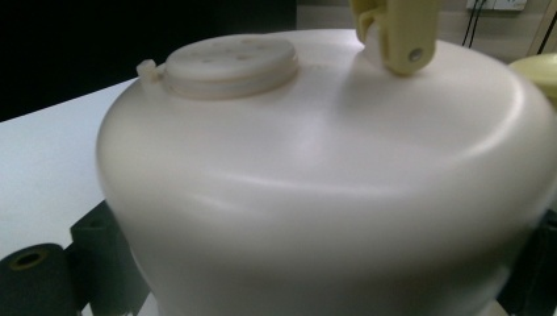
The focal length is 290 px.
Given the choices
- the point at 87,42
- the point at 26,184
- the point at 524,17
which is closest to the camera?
the point at 26,184

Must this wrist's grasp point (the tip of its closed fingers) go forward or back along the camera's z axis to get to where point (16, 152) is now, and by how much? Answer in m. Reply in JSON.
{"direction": "forward", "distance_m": 0.145}

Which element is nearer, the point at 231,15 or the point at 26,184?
the point at 26,184

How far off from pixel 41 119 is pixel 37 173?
12.1 centimetres

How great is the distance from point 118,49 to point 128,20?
8.2 cm

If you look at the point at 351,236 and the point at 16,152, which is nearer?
the point at 351,236

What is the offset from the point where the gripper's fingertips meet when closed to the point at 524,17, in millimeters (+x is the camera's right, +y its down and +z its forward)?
(823, -481, 842)

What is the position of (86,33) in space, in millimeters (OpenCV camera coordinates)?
(-490, -320, 723)

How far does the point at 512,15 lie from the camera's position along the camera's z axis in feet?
3.174

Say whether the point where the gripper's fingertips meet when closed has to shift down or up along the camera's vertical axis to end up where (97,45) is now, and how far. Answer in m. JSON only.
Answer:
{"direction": "up", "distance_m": 0.307}

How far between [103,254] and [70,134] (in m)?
0.272

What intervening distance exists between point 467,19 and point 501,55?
0.183m

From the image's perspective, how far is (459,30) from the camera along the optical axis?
1.071 m

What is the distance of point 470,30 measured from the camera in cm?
104.7

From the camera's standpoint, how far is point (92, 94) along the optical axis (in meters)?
0.366

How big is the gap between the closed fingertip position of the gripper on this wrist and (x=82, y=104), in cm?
34.3

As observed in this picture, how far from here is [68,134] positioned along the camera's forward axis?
0.913ft

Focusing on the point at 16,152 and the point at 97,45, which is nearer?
the point at 16,152

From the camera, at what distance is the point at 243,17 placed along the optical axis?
39.36 inches

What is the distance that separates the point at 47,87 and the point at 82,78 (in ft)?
0.258

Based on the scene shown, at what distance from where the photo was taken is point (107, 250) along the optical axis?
65 millimetres

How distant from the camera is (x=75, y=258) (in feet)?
0.221

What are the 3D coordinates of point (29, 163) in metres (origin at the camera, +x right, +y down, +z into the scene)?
(-0.211, 0.004, 0.240)

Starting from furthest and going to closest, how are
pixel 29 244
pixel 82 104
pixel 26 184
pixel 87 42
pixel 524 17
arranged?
pixel 524 17, pixel 87 42, pixel 82 104, pixel 26 184, pixel 29 244

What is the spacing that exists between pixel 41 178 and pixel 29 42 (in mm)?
657

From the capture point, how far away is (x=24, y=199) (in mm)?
204

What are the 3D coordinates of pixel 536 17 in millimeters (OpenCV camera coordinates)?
(858, -466, 941)
